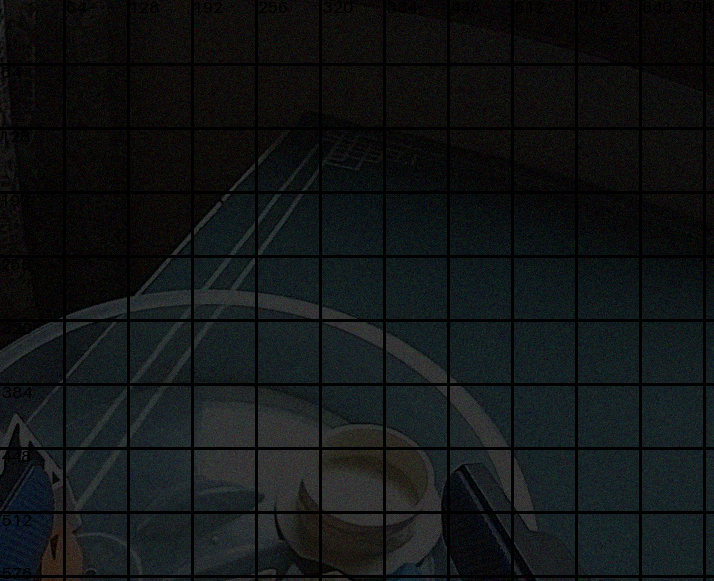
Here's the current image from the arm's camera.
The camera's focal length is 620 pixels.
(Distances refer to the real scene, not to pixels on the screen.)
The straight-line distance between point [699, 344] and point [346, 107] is 36.8 centimeters.
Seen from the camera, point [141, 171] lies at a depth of 64.3 centimeters.
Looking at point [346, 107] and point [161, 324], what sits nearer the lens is point [161, 324].
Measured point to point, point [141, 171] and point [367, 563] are 54.6 centimeters apart.
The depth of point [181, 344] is 28.9 centimeters.
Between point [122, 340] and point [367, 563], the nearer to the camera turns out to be point [367, 563].
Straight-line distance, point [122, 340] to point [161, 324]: 1.9 centimeters.
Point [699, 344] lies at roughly 37.6 centimeters from the camera.
